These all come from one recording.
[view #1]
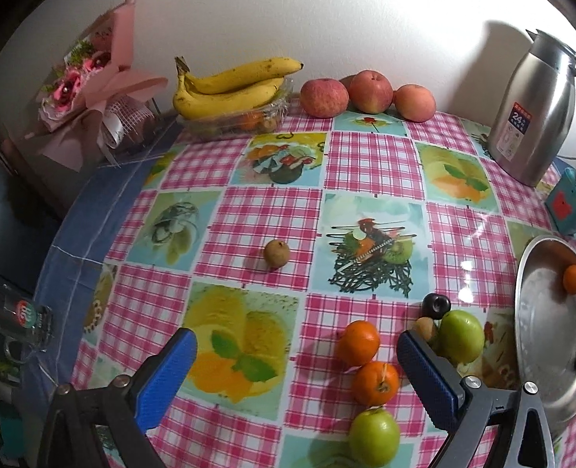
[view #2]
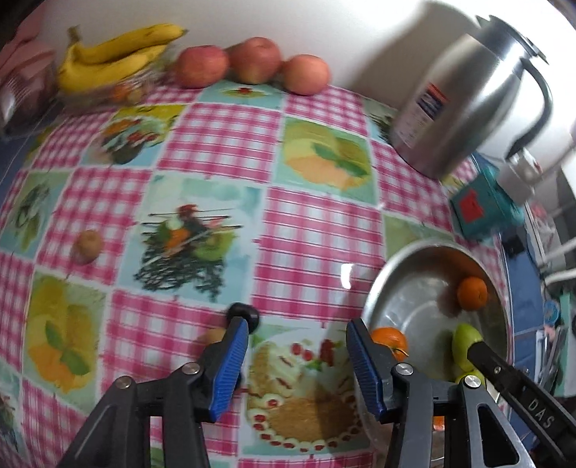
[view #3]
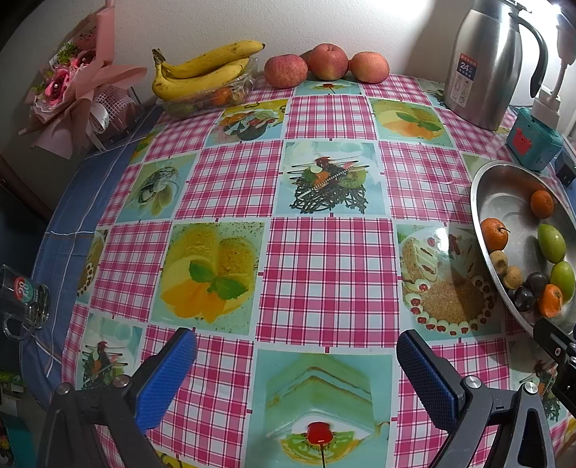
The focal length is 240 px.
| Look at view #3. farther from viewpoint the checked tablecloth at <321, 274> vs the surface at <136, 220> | the surface at <136, 220> |
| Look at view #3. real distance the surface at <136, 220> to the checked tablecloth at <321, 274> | 10.1 inches |
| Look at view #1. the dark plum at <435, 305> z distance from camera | 6.6 inches |
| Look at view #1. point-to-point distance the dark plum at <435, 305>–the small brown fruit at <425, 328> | 0.9 inches |
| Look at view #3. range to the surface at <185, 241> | 10.0 inches |
